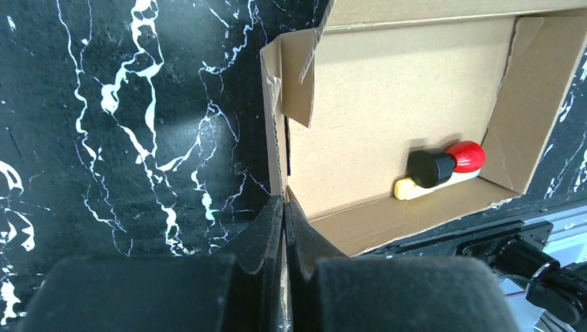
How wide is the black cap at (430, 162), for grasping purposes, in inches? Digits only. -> 1.8
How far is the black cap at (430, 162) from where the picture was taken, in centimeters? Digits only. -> 30.9
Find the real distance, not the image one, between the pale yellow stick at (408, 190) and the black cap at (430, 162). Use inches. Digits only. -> 1.6
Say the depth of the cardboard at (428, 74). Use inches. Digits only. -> 11.3
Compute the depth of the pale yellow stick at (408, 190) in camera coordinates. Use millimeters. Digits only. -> 332
